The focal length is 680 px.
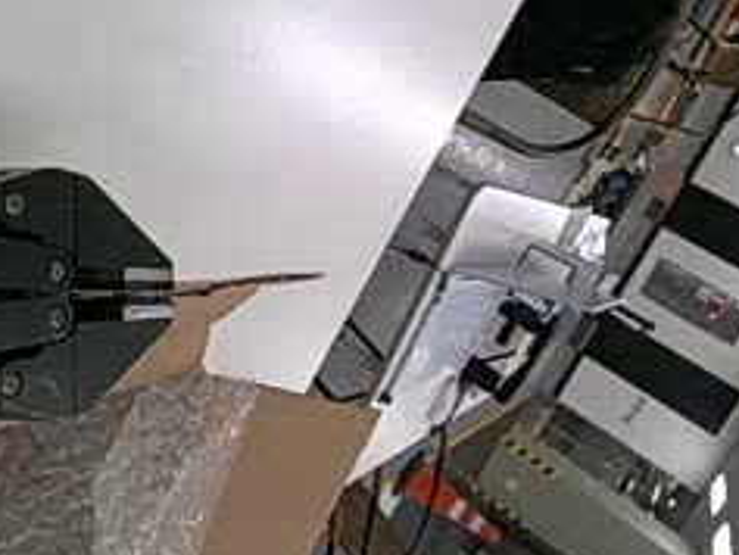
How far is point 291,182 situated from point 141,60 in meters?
0.139

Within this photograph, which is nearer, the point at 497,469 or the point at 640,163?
the point at 640,163

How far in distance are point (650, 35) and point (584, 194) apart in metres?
3.896

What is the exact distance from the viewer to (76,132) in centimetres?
29.3

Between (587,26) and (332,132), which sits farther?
(587,26)

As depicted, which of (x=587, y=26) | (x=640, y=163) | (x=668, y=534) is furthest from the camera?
(x=668, y=534)

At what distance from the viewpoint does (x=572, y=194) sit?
463.3 cm

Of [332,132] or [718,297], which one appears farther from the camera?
[718,297]

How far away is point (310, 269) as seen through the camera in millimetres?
494

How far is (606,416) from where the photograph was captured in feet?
30.672

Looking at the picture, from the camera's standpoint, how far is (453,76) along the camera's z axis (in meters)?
0.503

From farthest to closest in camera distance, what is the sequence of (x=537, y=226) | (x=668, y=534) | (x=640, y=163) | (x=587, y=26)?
(x=668, y=534) → (x=640, y=163) → (x=537, y=226) → (x=587, y=26)

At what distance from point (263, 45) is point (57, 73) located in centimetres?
10.6

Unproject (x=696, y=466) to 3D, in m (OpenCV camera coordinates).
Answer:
(4.525, 2.617, 8.819)

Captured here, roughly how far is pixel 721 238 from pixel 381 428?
29.383ft

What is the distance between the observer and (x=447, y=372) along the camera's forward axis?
1.358 meters

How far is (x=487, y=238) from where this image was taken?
115.6 cm

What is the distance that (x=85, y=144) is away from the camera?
29.9 cm

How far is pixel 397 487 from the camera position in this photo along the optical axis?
4.835 m

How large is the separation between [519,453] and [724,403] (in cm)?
316.0

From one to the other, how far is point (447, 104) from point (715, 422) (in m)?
9.696

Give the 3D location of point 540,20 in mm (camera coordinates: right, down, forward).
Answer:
(284, -425, 1097)

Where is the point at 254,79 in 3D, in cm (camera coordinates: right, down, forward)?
(-5.8, -10.1, 35.5)
